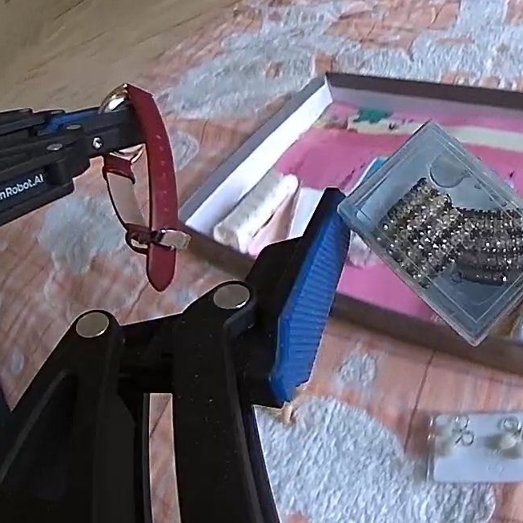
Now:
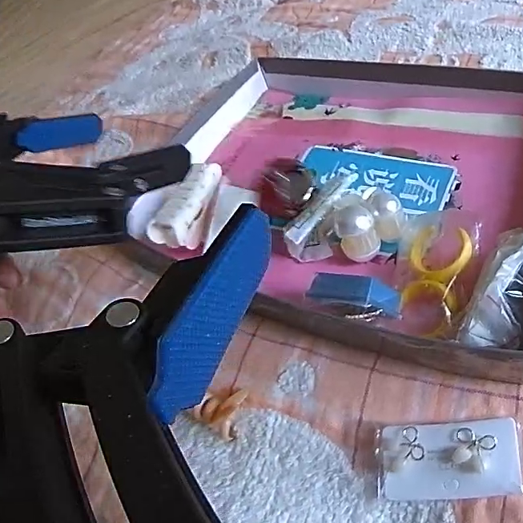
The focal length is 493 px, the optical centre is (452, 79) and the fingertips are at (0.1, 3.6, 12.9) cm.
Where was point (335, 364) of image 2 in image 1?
[395, 357]
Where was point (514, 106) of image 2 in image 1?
out of view
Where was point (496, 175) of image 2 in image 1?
out of view
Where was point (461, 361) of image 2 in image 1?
[512, 356]
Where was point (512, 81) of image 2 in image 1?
out of view
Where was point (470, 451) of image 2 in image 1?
[515, 439]
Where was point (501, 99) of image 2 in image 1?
out of view
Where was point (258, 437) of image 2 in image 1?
[316, 422]
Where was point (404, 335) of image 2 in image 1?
[462, 332]
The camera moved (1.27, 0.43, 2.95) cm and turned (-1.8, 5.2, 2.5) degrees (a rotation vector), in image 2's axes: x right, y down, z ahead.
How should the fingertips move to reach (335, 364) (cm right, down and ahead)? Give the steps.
Same point in image 1: (395, 357)
Lens distortion: too large to triangulate
Estimated depth: about 22.6 cm
Right of the camera: about -6.2 cm
Down from the camera: about 15.2 cm
Offset = (right, down, depth) - fingertips = (-6.2, 15.2, 22.6) - (0.1, 3.6, 12.9) = (-6.3, 11.6, 9.7) cm
Between the fingers? no
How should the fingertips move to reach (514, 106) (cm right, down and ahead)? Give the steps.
Same point in image 1: out of view, so can't triangulate
Estimated depth: about 38.8 cm
Right of the camera = (x - centre x) * depth / focal length = (514 - 452) * 38.8 / 493 = 4.9 cm
Down from the camera = (y - centre y) * depth / focal length = (106 - 79) * 38.8 / 493 = 2.1 cm
Offset = (right, down, depth) - fingertips = (4.9, 2.1, 38.8) - (0.1, 3.6, 12.9) = (4.8, -1.5, 25.9) cm
Between the fingers? no
